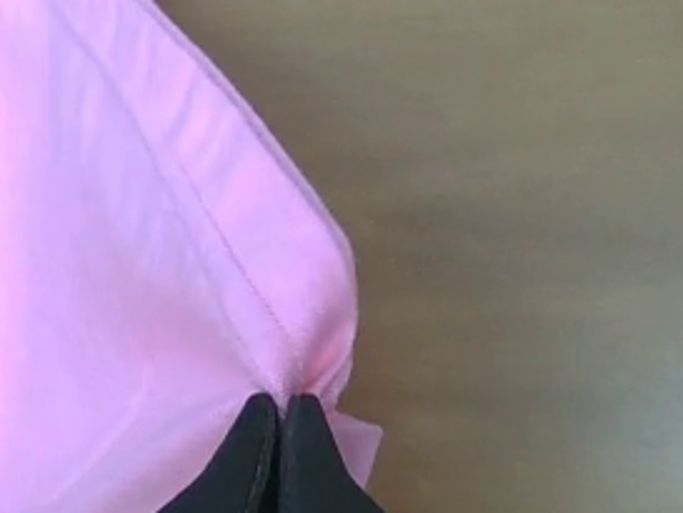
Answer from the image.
Relative to the camera, the point at [659, 148] sits at a depth of 33.1 cm.
The point at [126, 374] is at a depth of 30.9 cm.
Between the point at [198, 13] and the point at [646, 218], the one that comes first in depth is the point at [646, 218].
From the lens, the point at [118, 404] is about 31.1 cm away.
The estimated depth of the point at [103, 429] from the camera is 31.4 cm.
Relative to the camera, the point at [656, 469] sits at a depth of 30.9 cm.
